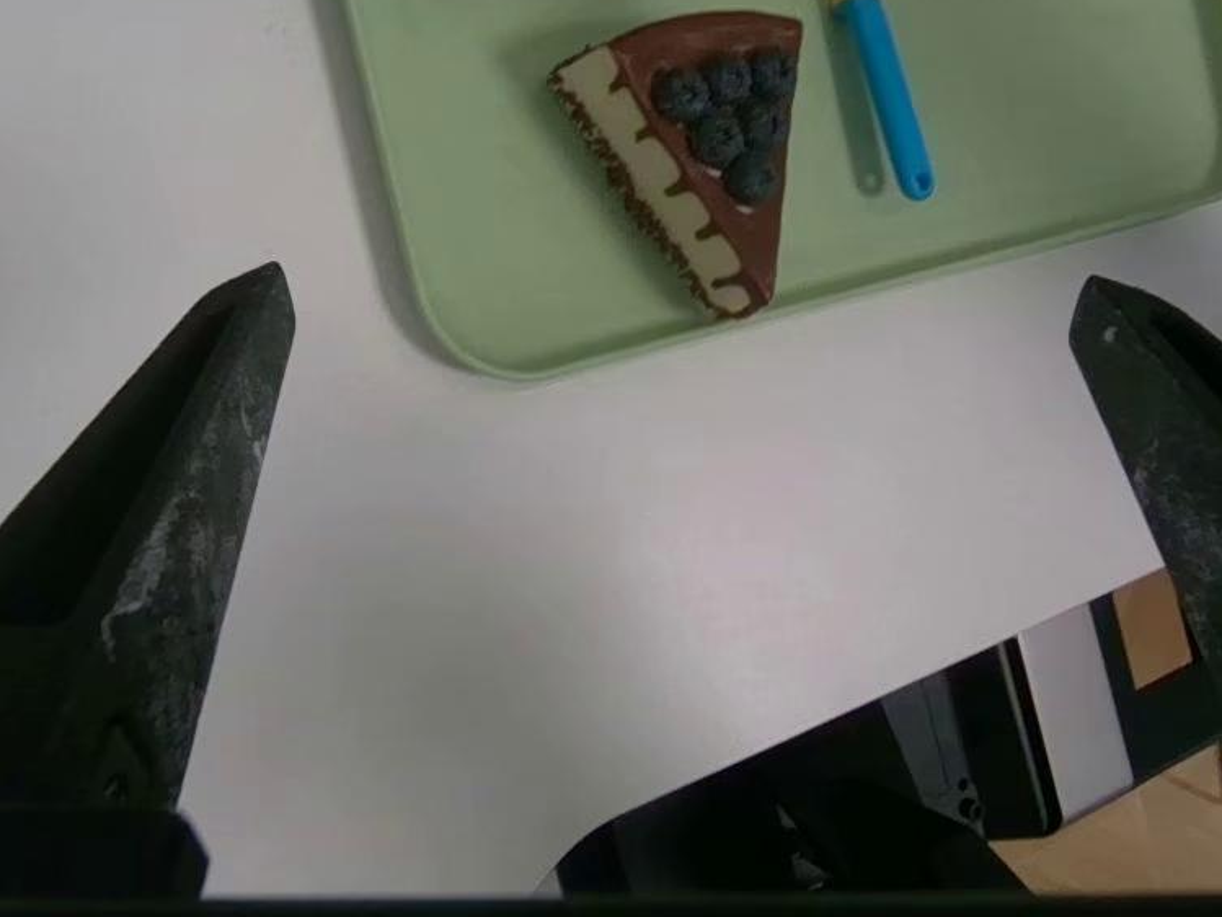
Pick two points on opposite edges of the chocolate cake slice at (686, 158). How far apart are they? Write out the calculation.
Actual size ≈ 6.2 cm
Edge pixels: (590, 149), (785, 169)
Size in pixels = √((785 − 590)² + (169 − 149)²) = 196 px
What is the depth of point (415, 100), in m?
0.32
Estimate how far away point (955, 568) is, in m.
0.39
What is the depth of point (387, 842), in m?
0.30
